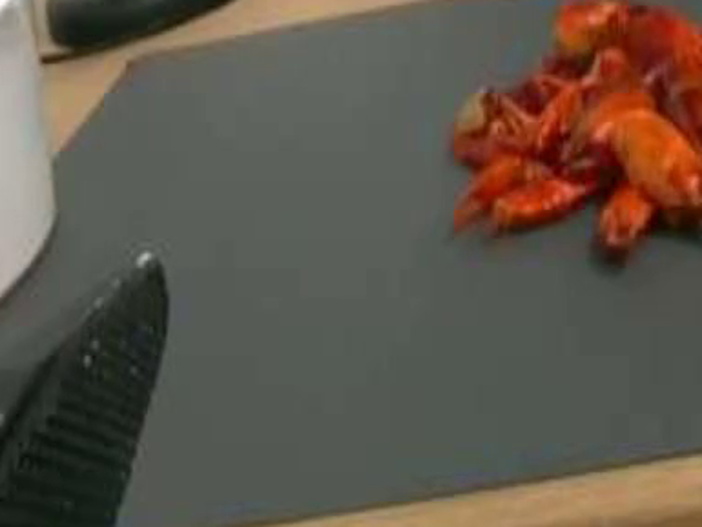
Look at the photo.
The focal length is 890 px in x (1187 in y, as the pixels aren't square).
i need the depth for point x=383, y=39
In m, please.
About 0.548 m
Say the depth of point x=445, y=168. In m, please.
About 0.386 m
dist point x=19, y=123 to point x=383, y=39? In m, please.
About 0.237 m
